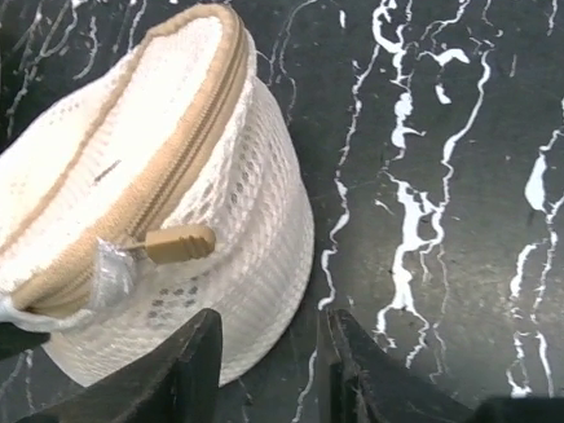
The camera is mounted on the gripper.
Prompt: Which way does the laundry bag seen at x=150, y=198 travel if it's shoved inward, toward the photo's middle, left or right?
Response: right

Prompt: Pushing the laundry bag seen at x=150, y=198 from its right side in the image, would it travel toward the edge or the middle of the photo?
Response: the edge

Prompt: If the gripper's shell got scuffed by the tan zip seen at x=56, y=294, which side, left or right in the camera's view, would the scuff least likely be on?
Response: right

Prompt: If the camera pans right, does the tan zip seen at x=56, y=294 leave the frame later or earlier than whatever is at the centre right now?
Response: earlier

